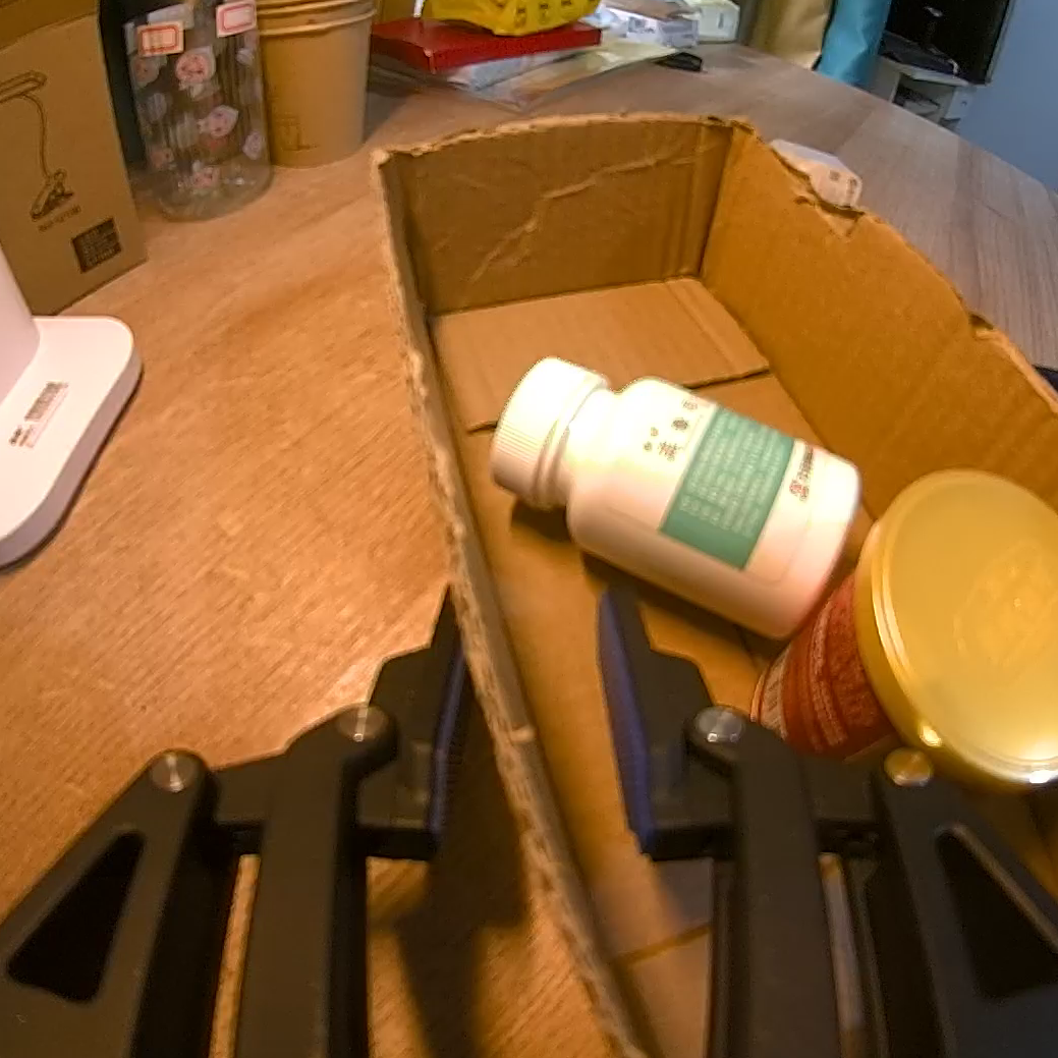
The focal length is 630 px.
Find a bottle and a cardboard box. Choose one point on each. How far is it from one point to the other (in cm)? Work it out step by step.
Bottle: pixel (686, 494), depth: about 11.7 cm
Cardboard box: pixel (658, 245), depth: about 21.4 cm
Offset in the image plane: about 8.4 cm
Depth offset = 21.4 - 11.7 = 9.7 cm
Distance = sqrt(offset in the image plane^2 + depth offset^2) = sqrt(8.4^2 + 9.7^2) = 12.8 cm
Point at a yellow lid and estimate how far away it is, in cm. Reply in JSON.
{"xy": [986, 622], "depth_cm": 7.3}
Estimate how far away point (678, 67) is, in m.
0.47
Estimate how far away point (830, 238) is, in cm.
15.8
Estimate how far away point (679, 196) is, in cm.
20.1
